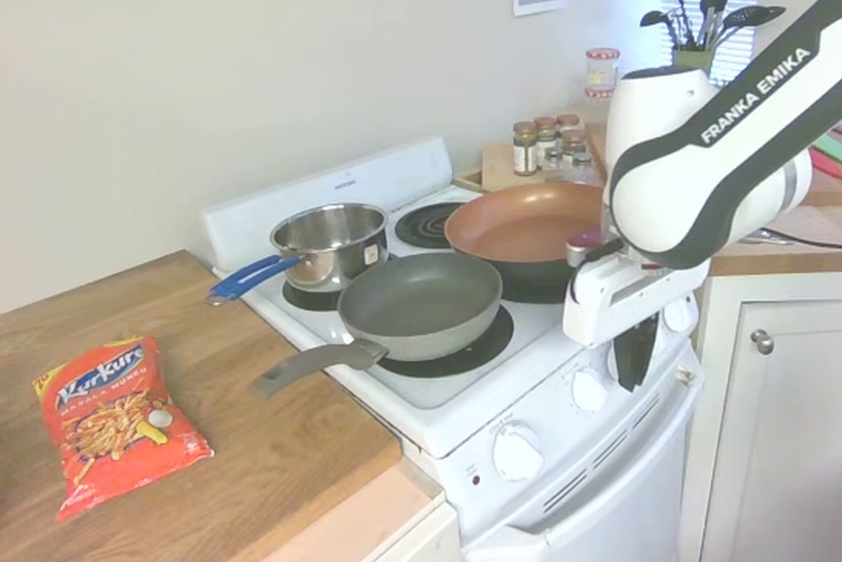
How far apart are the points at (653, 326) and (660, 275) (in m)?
0.064
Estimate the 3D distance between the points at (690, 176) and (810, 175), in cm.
14.2
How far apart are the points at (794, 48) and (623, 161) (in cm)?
14.1
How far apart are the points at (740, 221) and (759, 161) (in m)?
0.068
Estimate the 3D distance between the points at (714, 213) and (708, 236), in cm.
1.9
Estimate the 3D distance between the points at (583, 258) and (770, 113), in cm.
22.9
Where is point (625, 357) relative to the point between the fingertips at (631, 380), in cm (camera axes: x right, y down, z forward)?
-1.3, -3.2, -2.3
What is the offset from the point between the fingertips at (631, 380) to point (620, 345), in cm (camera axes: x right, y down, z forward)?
-1.9, -4.6, -2.5
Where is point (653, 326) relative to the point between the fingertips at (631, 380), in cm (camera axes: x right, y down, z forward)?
1.5, -6.6, -2.7
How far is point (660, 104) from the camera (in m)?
0.522
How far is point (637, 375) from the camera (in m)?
0.656
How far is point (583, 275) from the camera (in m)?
0.562
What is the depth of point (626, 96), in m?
0.541
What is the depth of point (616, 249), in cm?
57.8
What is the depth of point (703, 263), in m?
0.660
